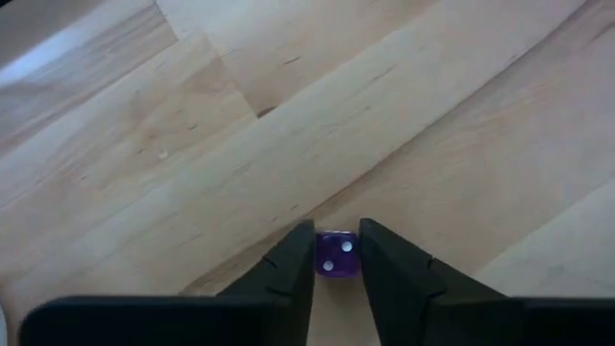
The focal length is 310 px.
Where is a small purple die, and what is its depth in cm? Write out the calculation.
Position in the image: (335, 259)
Edges: (337, 231), (337, 276)
Size in pixels = 276 − 231 = 45 px
Actual size ≈ 1.4 cm
Depth = focal length × actual size ÷ size in pixels = 310 × 1.4 ÷ 45 = 9.6 cm
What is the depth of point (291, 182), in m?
0.107
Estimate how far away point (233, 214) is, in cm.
10.7
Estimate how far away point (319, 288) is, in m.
0.104
